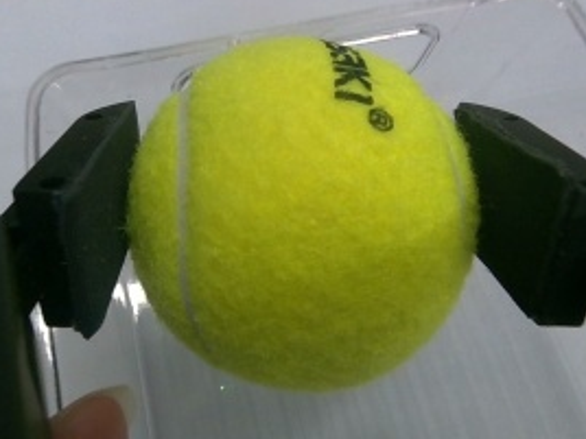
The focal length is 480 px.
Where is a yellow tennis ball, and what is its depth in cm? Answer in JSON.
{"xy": [298, 210], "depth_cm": 7.5}
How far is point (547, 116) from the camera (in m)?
0.21
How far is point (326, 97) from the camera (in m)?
0.08
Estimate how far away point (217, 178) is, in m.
0.08
